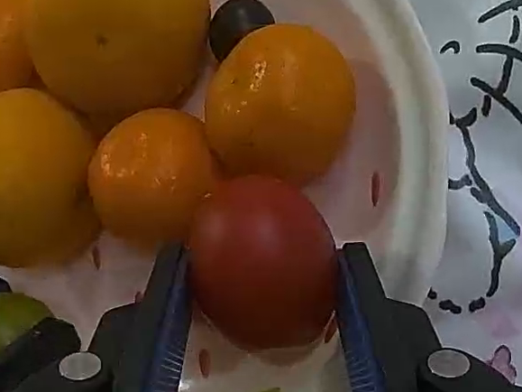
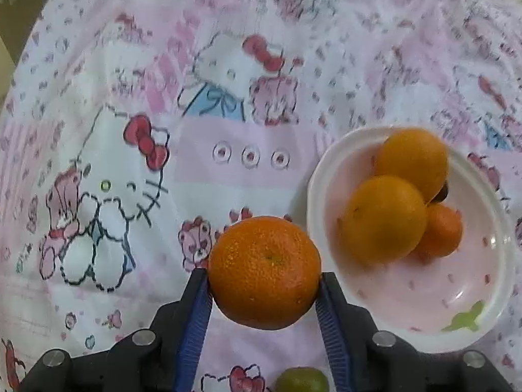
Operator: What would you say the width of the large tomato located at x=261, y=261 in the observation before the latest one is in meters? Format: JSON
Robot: {"result_m": 0.030}
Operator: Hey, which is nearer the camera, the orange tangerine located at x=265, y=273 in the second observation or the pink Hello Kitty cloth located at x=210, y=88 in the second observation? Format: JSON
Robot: {"result": "orange tangerine"}
